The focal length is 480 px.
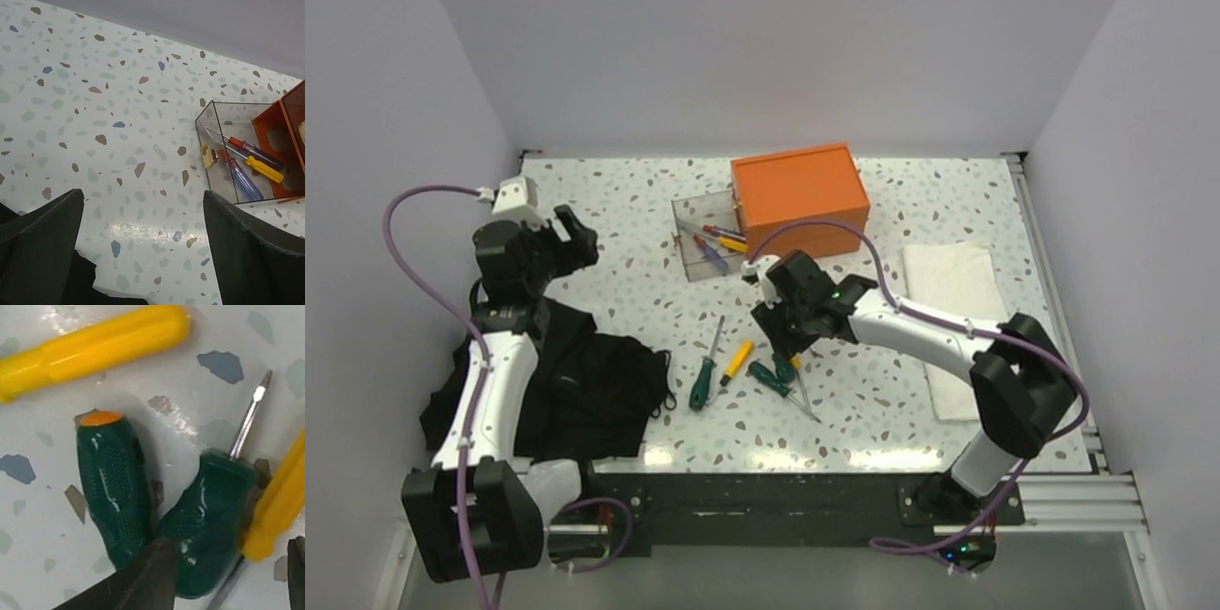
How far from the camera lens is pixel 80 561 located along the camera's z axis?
0.234 m

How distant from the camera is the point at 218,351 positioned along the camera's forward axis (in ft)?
0.631

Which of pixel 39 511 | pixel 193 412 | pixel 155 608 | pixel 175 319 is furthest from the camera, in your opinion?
pixel 39 511

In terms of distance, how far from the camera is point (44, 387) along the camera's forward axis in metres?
0.214

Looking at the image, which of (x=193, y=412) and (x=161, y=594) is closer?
(x=161, y=594)

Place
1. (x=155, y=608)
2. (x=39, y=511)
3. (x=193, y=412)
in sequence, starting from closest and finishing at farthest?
(x=155, y=608) → (x=193, y=412) → (x=39, y=511)

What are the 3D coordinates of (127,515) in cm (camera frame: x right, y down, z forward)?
(-1.0, 2.3, 19.5)

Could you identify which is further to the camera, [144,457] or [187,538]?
[144,457]

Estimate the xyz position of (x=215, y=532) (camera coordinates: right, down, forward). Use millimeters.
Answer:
(25, 30, 187)

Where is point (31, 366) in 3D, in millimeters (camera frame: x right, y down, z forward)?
(-45, -34, 194)

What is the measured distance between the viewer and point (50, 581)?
0.791 feet

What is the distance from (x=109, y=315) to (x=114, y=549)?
9.4 cm

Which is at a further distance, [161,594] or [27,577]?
[27,577]

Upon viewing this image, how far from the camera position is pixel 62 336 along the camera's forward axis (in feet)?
0.635

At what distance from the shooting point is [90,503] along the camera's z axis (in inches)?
7.78

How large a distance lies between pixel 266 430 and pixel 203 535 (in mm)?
51

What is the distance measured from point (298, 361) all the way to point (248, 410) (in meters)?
0.028

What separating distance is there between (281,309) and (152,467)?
84 mm

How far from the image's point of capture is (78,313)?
0.661ft

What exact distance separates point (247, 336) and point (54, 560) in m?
0.137

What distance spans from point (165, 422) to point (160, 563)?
0.095 meters

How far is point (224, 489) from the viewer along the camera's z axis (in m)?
0.183

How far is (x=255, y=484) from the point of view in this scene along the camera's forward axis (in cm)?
18.5
